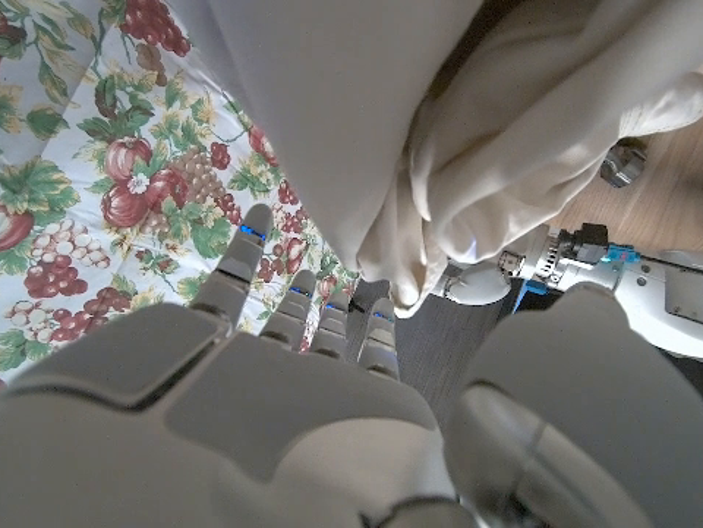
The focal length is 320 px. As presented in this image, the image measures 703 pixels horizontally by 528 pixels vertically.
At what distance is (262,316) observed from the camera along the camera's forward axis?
2.569 feet

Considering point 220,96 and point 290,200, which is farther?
point 290,200

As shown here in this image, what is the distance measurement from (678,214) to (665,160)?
0.09 metres

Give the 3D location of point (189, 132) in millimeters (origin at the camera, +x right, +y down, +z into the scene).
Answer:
(-257, -194, 547)

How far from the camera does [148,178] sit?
1.717ft

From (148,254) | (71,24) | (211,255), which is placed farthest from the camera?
(211,255)

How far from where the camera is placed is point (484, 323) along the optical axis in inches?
68.47

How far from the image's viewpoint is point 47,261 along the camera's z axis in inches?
18.14

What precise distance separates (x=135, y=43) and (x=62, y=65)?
0.09 meters

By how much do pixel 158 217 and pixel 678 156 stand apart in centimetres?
68.1

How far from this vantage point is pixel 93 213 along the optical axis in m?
0.48

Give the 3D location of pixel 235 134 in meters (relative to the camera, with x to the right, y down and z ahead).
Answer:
(-0.210, -0.218, 0.616)

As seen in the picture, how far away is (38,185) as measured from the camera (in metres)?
0.41

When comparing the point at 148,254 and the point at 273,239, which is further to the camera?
the point at 273,239

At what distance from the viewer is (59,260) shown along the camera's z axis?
1.544ft

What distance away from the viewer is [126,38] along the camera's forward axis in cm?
45.5

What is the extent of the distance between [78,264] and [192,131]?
244 millimetres

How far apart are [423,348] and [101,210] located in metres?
1.55

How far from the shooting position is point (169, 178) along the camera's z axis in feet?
1.81

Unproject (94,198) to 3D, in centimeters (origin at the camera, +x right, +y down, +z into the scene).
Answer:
(-34.8, -8.2, 47.4)

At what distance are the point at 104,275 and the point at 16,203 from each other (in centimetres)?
14.1

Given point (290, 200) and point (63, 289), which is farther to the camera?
point (290, 200)

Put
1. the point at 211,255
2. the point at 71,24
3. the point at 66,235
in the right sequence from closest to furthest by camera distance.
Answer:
the point at 71,24 < the point at 66,235 < the point at 211,255
